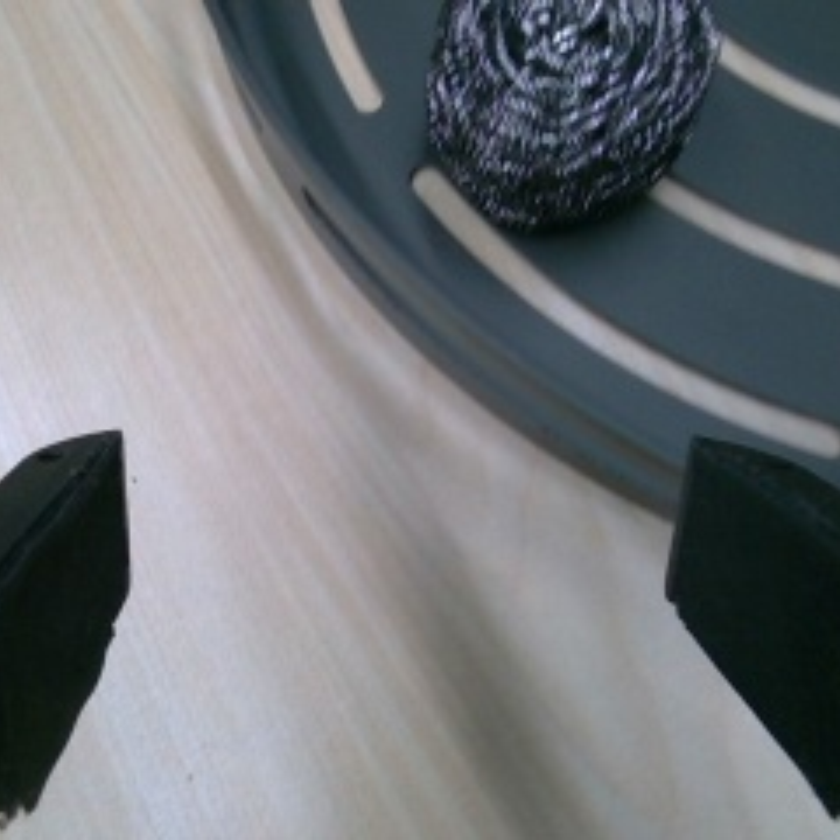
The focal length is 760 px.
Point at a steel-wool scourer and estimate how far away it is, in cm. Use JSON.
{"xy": [572, 103], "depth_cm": 15.0}
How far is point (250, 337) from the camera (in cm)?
18.8
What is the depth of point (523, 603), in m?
0.168
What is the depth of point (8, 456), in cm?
18.9
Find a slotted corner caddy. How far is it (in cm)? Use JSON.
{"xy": [810, 316], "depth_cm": 17.2}
